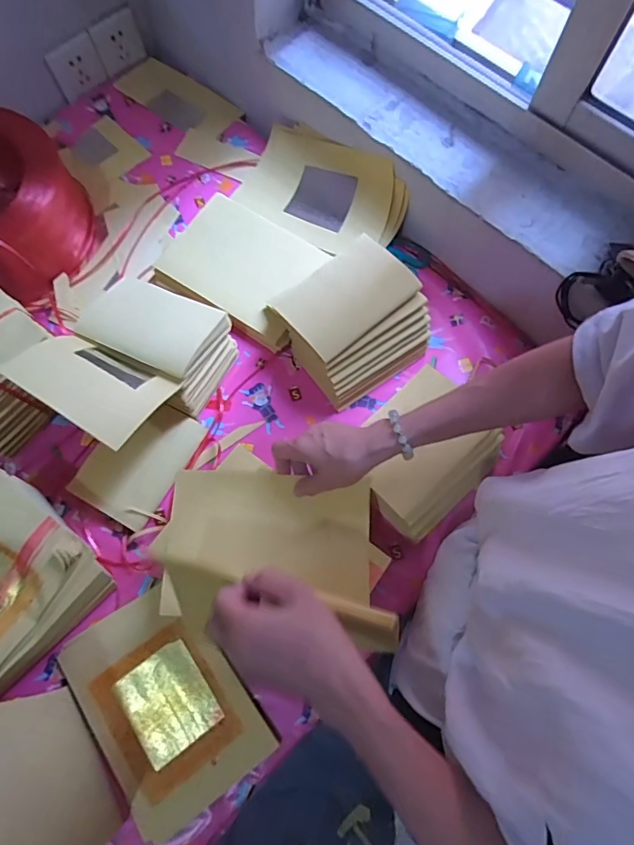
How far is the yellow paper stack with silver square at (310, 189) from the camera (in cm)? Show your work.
Opposite edges: (263, 153), (399, 230)
True size ≈ 23.9 cm
Size in the image = sqrt((399 - 263)^2 + (230 - 153)^2) = 156 px
Focal length ≈ 480 px
Depth = focal length * true size / size in the image = 480 * 23.9 / 156 = 73.5 cm
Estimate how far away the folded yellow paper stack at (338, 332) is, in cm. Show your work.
Opposite edges: (298, 363), (417, 277)
True size ≈ 19.8 cm
Size in the image = sqrt((417 - 298)^2 + (363 - 277)^2) = 147 px
Depth = focal length * true size / size in the image = 480 * 19.8 / 147 = 64.7 cm
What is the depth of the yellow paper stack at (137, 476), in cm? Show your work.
Opposite edges: (173, 408), (102, 512)
True size ≈ 16.9 cm
Size in the image = sqrt((173 - 102)^2 + (512 - 408)^2) = 126 px
Depth = focal length * true size / size in the image = 480 * 16.9 / 126 = 64.4 cm
